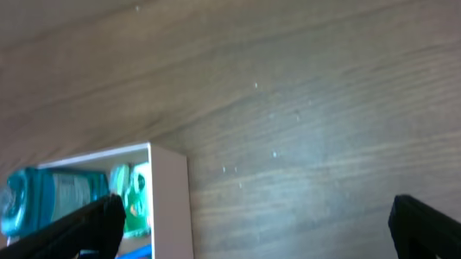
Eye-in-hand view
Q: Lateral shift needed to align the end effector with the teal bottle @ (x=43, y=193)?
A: Left 9.7 in
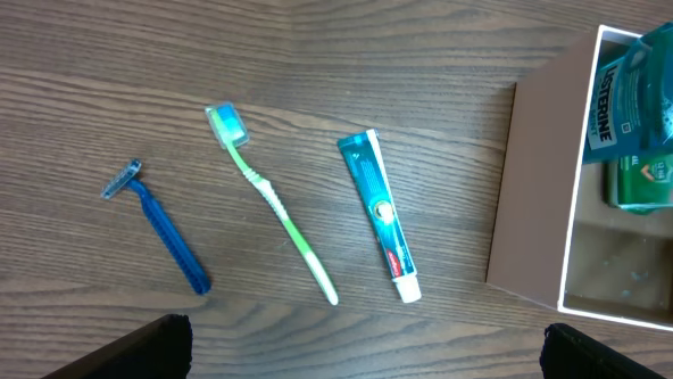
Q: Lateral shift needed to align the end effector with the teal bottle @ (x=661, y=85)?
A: Right 6.5 in
